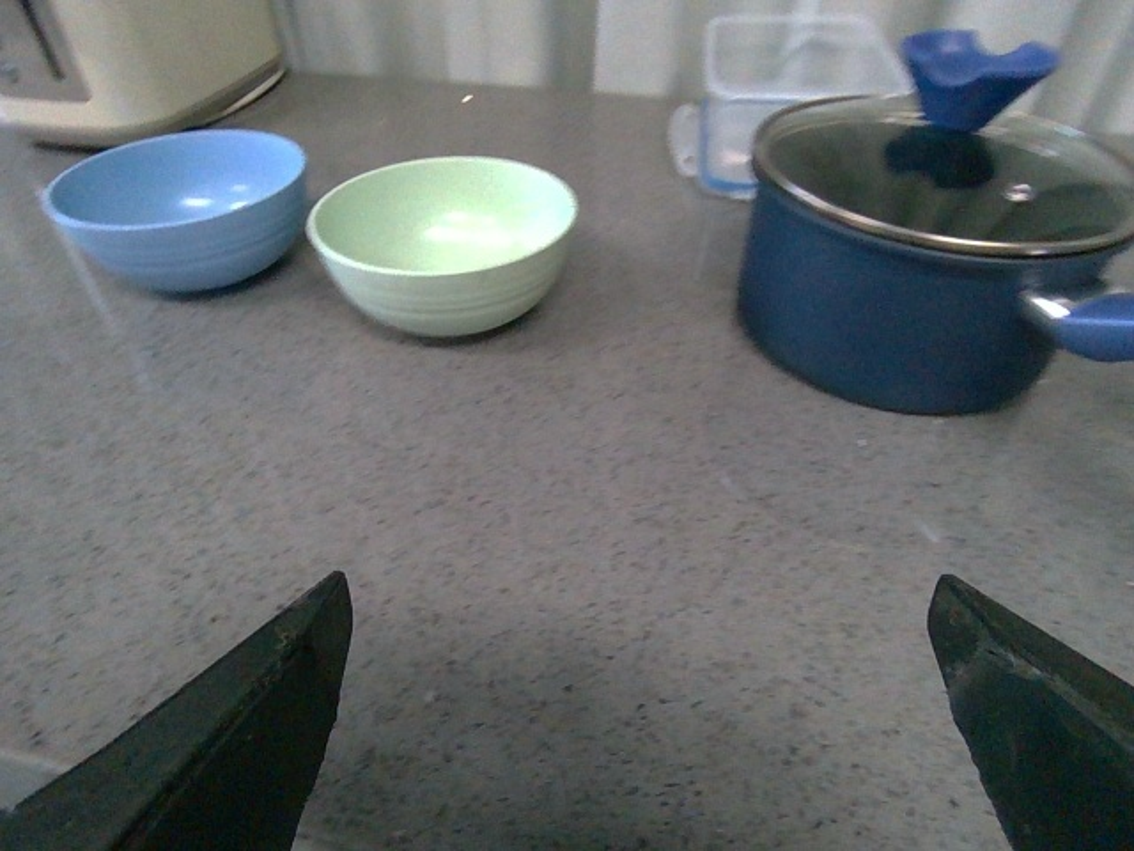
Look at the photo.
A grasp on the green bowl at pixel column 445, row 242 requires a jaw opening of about 11.7 centimetres.
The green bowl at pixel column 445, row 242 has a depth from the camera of 40.8 centimetres.
